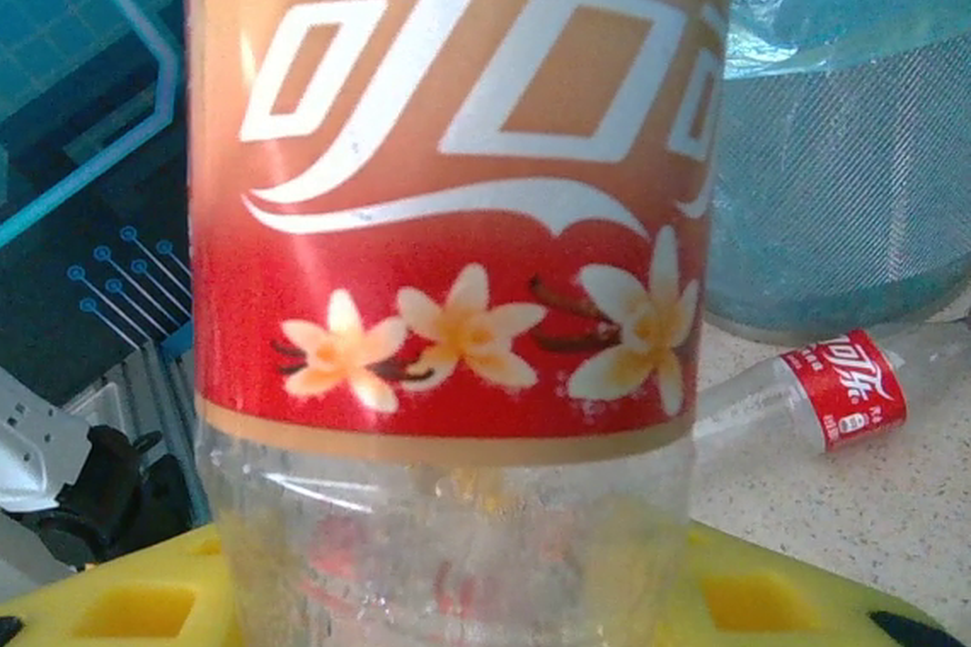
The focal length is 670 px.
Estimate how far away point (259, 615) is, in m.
0.060
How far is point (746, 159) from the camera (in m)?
0.343
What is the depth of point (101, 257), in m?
0.758
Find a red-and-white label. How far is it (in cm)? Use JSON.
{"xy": [844, 373], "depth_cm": 36.8}
